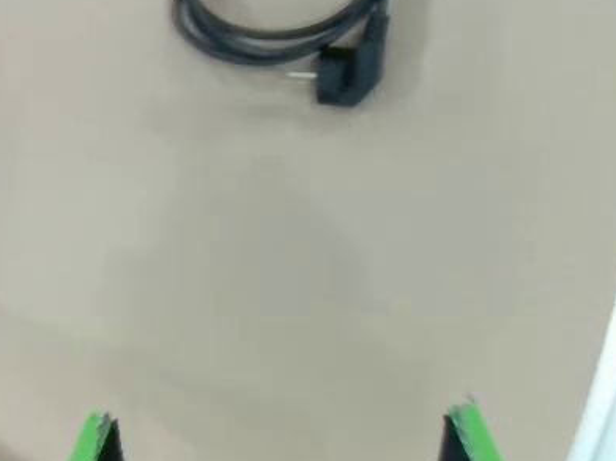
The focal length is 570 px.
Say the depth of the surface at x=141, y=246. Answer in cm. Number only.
39.0
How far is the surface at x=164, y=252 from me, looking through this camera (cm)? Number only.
38.5
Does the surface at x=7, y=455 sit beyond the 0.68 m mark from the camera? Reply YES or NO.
NO
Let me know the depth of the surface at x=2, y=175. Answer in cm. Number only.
41.9
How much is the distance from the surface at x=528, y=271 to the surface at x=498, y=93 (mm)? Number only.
111
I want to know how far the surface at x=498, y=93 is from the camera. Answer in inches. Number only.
13.3
